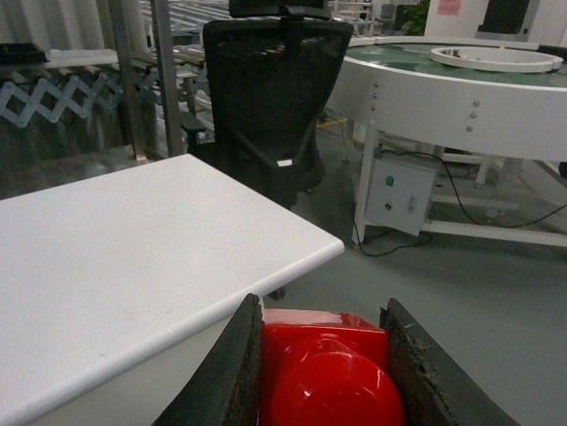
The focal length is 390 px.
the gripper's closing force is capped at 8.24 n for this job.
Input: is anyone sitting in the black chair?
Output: no, the chair is empty.
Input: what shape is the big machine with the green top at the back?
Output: it looks round, with a curved white side.
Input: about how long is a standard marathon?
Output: a marathon is about 42.2 kilometres long.
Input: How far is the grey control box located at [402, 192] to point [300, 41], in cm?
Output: 81.2 centimetres
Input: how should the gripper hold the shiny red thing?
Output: gently but firmly, from both sides
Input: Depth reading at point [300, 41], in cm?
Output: 119.8 centimetres
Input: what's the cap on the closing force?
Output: the closing force is capped at 8.24 n.
